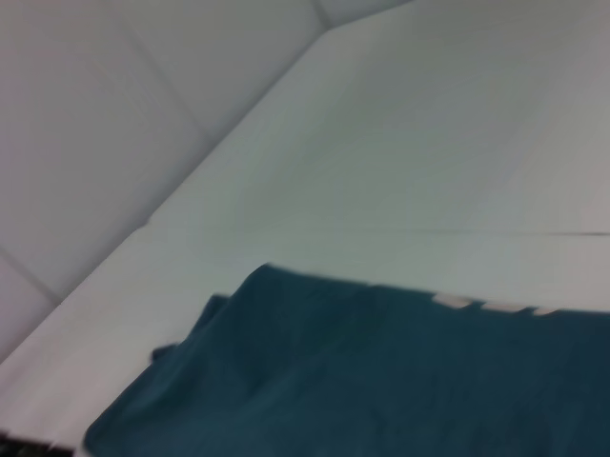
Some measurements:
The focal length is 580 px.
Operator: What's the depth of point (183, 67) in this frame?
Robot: ~102.1 centimeters
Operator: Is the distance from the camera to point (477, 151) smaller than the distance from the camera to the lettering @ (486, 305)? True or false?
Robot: False
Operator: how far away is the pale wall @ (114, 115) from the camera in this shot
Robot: ~94.6 centimeters
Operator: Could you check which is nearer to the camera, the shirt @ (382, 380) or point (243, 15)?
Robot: The shirt @ (382, 380)
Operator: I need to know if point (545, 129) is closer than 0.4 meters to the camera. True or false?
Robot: False
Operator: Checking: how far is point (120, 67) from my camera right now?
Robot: ~94.5 centimeters
